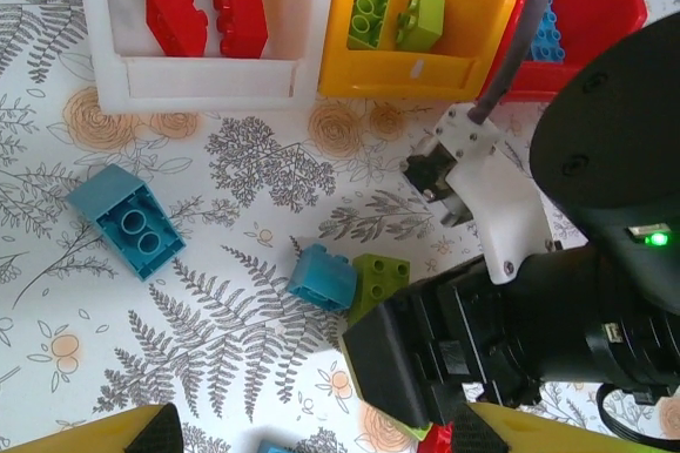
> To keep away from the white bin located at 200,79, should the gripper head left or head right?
right
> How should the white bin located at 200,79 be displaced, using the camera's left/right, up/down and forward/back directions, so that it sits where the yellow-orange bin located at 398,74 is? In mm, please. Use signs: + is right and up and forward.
(117, 22, 47)
